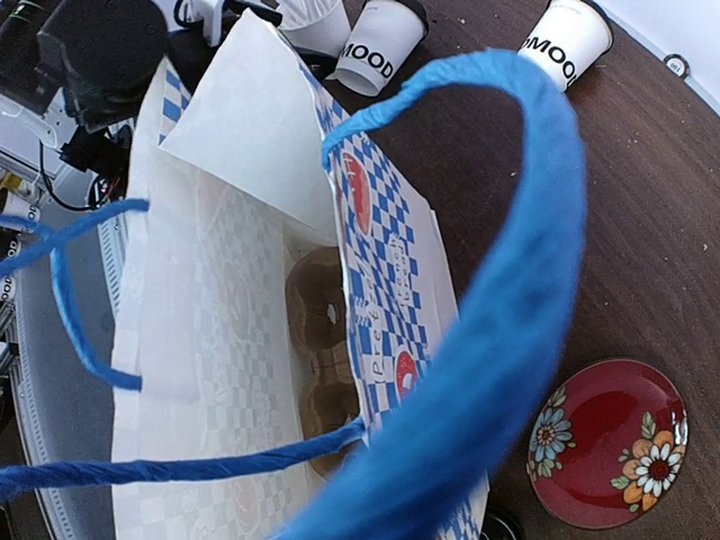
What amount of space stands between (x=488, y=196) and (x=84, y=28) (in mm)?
359

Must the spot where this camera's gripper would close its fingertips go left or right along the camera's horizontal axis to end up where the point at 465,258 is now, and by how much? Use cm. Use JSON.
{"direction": "right", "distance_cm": 9.4}

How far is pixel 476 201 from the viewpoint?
0.37m

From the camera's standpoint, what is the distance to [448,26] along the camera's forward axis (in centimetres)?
44.1

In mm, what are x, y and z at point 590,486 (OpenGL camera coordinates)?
(200, -195, -261)

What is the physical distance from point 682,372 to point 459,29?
0.48 metres

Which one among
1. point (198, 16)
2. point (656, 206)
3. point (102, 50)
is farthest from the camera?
point (656, 206)

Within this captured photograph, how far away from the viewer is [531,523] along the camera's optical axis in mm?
273

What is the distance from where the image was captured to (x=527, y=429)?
300 mm

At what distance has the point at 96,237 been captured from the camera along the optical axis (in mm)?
542

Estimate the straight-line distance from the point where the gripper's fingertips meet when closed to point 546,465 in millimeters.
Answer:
270

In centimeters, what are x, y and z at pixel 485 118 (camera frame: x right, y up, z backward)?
(13.4, 16.6, -39.0)

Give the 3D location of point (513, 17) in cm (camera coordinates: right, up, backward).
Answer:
(20.2, 34.1, -41.7)

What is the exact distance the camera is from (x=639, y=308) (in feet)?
0.97

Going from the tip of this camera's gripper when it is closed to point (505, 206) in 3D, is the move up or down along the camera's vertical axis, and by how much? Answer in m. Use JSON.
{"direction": "up", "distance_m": 0.115}

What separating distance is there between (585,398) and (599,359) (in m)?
0.04

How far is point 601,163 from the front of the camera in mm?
338

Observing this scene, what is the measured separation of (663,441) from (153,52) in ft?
1.56

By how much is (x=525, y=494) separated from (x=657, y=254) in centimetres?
26.1

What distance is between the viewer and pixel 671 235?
0.978 feet

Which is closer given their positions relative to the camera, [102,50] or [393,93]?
[102,50]

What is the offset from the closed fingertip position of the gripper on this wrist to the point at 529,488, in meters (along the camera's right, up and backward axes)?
(0.147, -0.146, -0.192)

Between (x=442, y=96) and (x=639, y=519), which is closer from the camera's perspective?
(x=639, y=519)

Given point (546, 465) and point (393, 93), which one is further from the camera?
point (393, 93)

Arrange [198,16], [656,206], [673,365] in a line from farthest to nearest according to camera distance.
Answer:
[656,206] > [673,365] > [198,16]

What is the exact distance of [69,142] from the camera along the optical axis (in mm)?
426

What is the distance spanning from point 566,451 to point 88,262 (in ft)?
2.37
